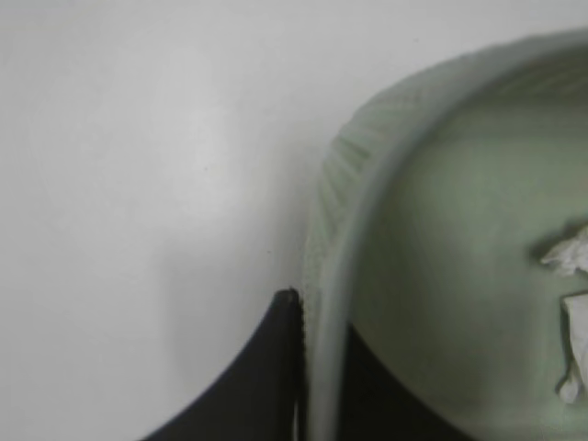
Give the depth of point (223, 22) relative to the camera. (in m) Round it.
It's roughly 0.22 m from the lens.
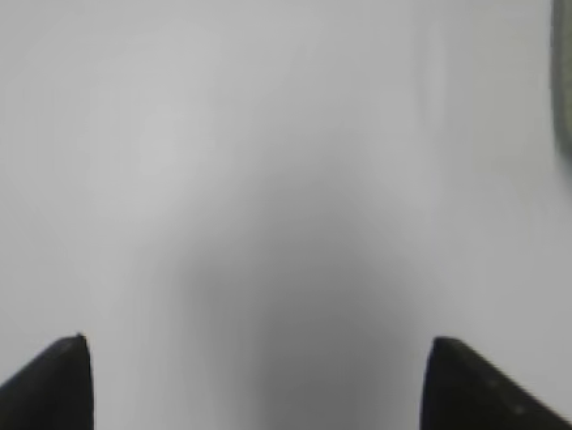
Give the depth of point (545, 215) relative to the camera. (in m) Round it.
It's roughly 0.36 m from the lens.
